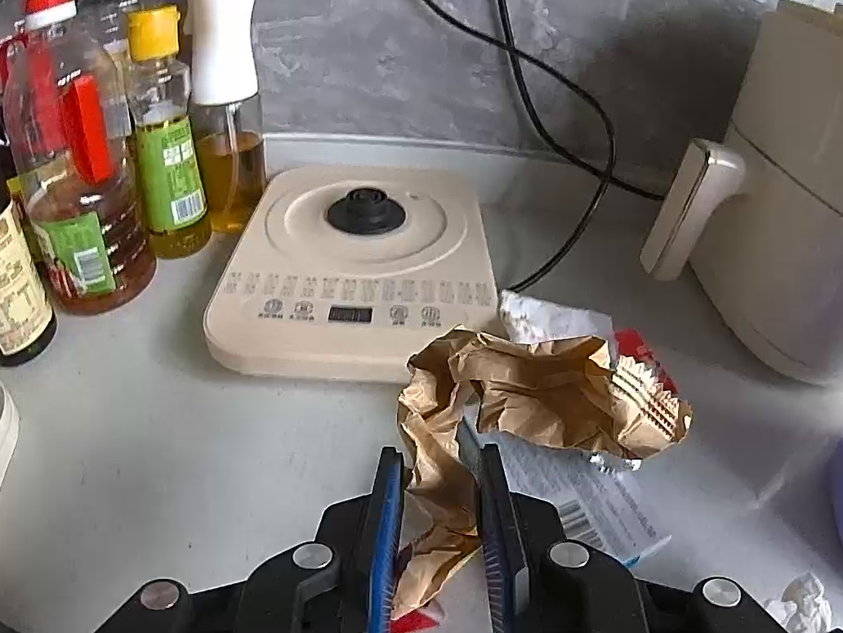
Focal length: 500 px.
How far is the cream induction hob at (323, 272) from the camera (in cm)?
31.4
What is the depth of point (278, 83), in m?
0.367
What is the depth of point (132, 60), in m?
0.242
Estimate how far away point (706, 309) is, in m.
0.360
